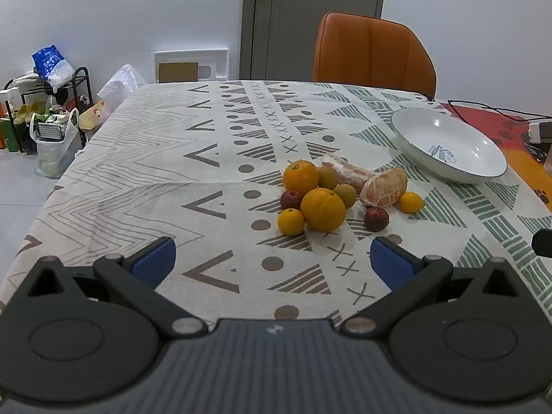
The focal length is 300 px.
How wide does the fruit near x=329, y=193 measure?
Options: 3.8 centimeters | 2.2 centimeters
3.8 centimeters
